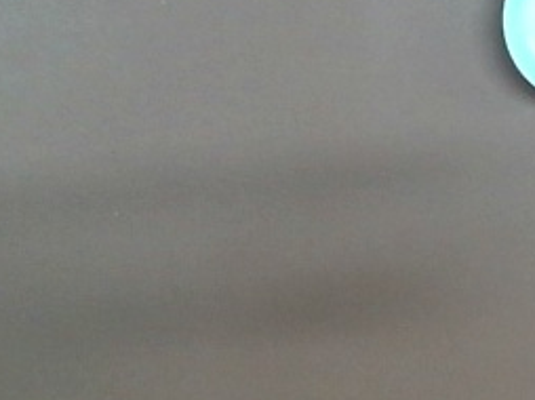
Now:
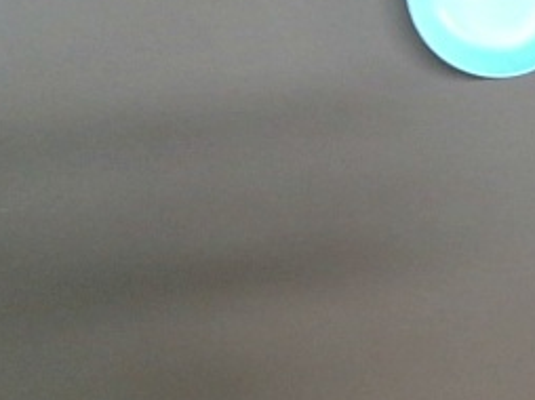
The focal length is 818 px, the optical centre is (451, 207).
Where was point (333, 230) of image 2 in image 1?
[419, 246]
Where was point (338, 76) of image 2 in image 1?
[431, 101]
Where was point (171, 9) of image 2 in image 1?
[282, 33]
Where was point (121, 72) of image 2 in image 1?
[232, 90]
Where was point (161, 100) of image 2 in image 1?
[266, 117]
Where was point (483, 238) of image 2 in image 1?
out of view
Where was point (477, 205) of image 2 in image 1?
out of view
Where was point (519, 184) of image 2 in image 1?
out of view
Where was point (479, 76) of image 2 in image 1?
out of view
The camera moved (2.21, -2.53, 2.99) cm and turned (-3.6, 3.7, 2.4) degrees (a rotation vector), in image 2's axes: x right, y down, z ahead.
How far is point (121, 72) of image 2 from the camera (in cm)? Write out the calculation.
Same point in image 1: (232, 90)
Lens distortion: small
Corrected for the turn = (232, 90) rotated by (3.6, -3.7, -2.4) degrees = (166, 45)
Disparity in x = 166 - 121 = 45 px
Pixels from centre = 166 - 451 = -285 px
Depth = (focal length * move right - pixels from centre * move ahead) / disparity = (818 * 2.21 - (-285) * 2.99) / 45 = (1807.78 - (-852.15)) / 45 = 2659.93 / 45 = 59.1 cm
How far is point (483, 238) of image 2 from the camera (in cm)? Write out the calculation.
Same point in image 1: out of view, so can't triangulate
Depth by eye ≈ 62.6 cm
